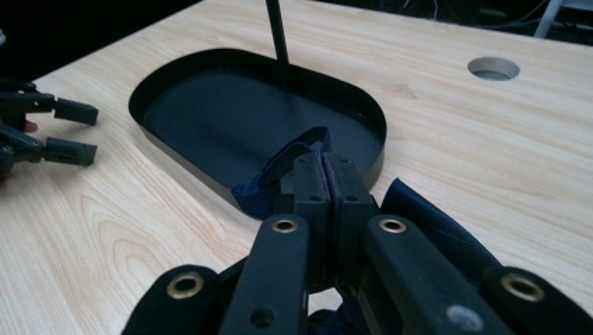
Operator: Find the depth of the point at (576, 239).
Robot: 7.6 in.
Operator: What's the z-distance of the point at (134, 158) from the camera?
Robot: 12.1 in.
Operator: Of the point at (134, 231) and the point at (497, 60), which one is farther from the camera?
Robot: The point at (497, 60).
Operator: Find the depth of the point at (67, 291).
Robot: 8.5 in.
Operator: Give the depth of the point at (493, 60) relative to the camera.
Robot: 13.5 in.
Operator: Can you tell how far the point at (574, 41) is from the camera?
Robot: 56.1 in.
